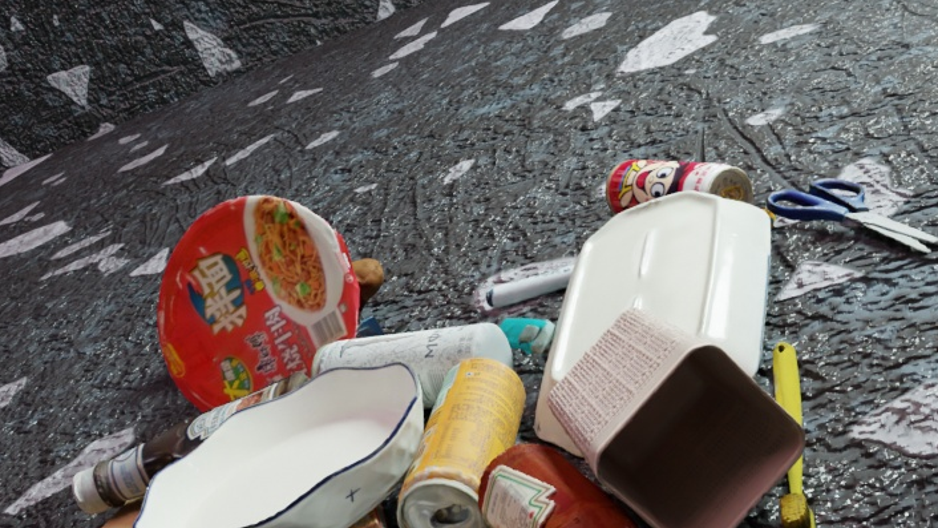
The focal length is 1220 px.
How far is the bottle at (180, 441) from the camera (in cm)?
94.1
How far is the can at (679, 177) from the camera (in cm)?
101.5
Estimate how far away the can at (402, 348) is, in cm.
89.9
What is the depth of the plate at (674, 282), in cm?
83.4
